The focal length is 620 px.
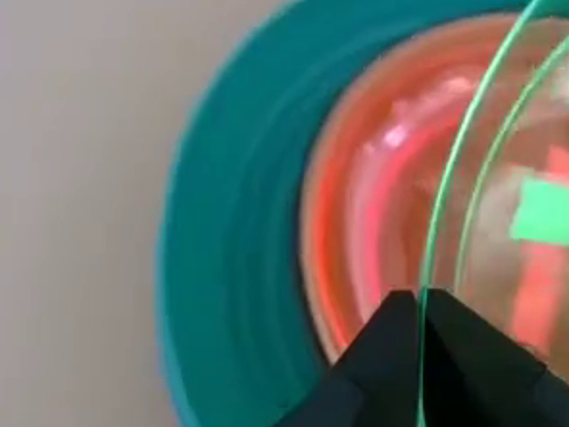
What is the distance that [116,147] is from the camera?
24.5 centimetres

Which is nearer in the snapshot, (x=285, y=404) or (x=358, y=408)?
(x=358, y=408)

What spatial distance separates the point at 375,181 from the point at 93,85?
126 millimetres

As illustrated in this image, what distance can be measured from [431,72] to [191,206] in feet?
0.307

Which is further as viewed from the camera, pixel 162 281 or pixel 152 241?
pixel 152 241

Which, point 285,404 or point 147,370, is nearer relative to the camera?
point 285,404

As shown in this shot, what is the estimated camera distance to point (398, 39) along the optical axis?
237 millimetres

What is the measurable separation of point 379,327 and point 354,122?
0.411 feet

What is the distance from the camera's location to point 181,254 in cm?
18.8

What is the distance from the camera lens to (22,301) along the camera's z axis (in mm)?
218

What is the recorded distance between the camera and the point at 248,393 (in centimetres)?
17.8

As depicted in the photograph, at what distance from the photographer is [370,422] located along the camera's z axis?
2.39 inches

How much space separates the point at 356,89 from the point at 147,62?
10.0 cm

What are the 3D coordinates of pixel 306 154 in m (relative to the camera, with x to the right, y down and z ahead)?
(0.008, -0.021, 0.220)

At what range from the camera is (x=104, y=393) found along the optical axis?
207mm

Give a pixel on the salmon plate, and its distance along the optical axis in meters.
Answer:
(389, 181), 0.201 meters

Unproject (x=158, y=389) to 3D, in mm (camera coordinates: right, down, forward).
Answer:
(-40, 57, 208)

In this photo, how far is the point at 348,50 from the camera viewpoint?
0.758ft
